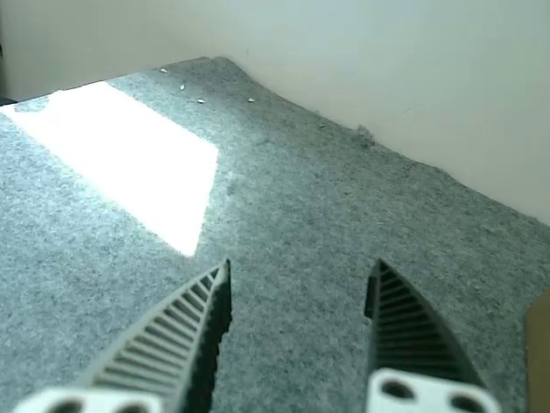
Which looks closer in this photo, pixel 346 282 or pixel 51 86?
pixel 346 282

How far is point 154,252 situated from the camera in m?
0.27

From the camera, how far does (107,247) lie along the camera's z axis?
0.870 feet

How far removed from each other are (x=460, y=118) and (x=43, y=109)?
16.39 inches

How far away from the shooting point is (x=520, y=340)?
0.940 ft

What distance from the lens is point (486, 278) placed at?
0.32 m

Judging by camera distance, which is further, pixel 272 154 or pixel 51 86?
pixel 51 86

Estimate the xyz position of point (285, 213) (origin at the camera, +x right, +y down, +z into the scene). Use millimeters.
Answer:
(9, 6, 322)

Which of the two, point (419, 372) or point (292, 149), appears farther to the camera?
point (292, 149)

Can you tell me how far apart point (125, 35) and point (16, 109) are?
14.96 inches

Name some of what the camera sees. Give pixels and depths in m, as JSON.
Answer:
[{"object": "white wall", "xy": [387, 66], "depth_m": 0.445}]

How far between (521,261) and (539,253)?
25mm

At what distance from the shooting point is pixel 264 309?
255 millimetres

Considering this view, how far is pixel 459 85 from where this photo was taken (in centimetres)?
41.3

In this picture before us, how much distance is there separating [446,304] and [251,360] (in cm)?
15.8

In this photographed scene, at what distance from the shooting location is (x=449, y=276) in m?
0.32

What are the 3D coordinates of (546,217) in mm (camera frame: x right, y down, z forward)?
(290, 12, 423)

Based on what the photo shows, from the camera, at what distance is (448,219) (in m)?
0.36
